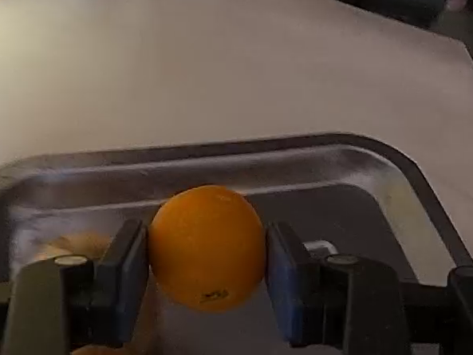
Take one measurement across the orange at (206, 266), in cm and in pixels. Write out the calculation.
Real span ≈ 3.1 cm
Endpoints: (206, 186), (206, 311)
Span in pixels = 311 − 186 = 125 px
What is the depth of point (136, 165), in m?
0.253
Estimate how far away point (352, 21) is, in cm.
43.2
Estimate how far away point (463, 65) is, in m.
0.413
